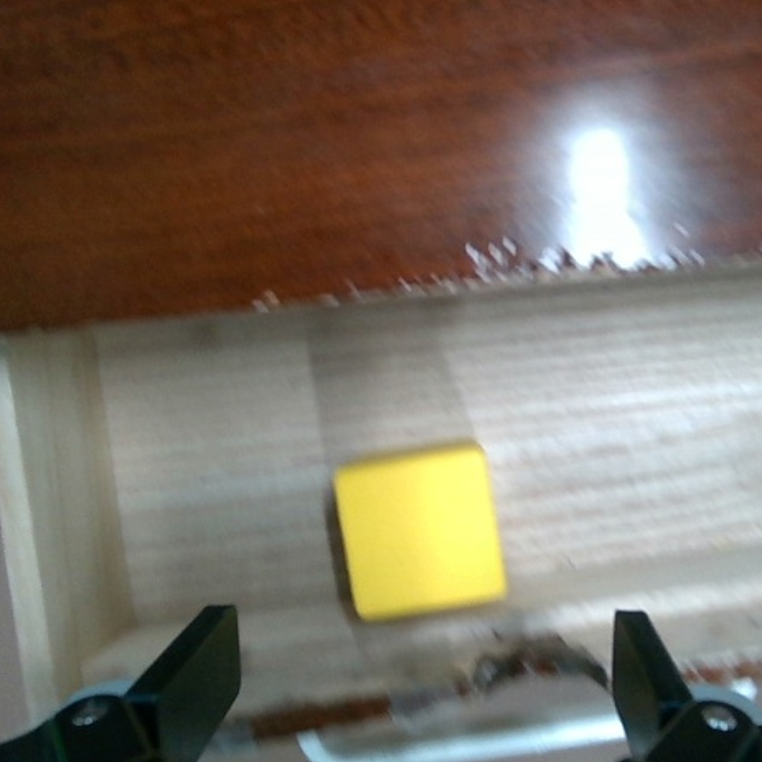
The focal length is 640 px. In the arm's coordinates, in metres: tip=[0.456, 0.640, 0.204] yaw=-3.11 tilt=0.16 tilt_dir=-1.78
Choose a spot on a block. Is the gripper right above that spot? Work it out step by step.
Block: pixel (416, 510)
Spot straight below the gripper: (434, 583)
Offset right in the picture ~ -0.006 m
Offset up in the picture ~ 0.024 m
Picture right, in the arm's axes = (cos(yaw), sin(yaw)) = (cos(-3.11), sin(-3.11)) = (-1.000, -0.032)
Picture up, in the arm's axes = (-sin(yaw), cos(yaw)) = (0.032, -1.000)
Move = offset right * picture right + offset up * picture up = -0.006 * (-1.000, -0.032) + 0.024 * (0.032, -1.000) = (0.007, -0.024) m
Goal = tip + move = (0.456, 0.640) + (0.007, -0.024) = (0.463, 0.616) m
Length of the move = sqrt(0.007**2 + (-0.024)**2) = 0.025 m
Lined up (within 0.02 m)? 0.025 >= 0.02, so no
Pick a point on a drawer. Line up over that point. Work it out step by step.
Drawer: pixel (743, 452)
Spot straight below the gripper: (434, 583)
Offset right in the picture ~ 0.124 m
Offset up in the picture ~ 0.037 m
Picture right, in the arm's axes = (cos(yaw), sin(yaw)) = (cos(-3.11), sin(-3.11)) = (-1.000, -0.032)
Picture up, in the arm's axes = (-sin(yaw), cos(yaw)) = (0.032, -1.000)
Move = offset right * picture right + offset up * picture up = 0.124 * (-1.000, -0.032) + 0.037 * (0.032, -1.000) = (-0.123, -0.041) m
Goal = tip + move = (0.456, 0.640) + (-0.123, -0.041) = (0.333, 0.599) m
Length of the move = sqrt((-0.123)**2 + (-0.041)**2) = 0.130 m
Lined up before moving (within 0.02 m)? 0.130 >= 0.02, so no
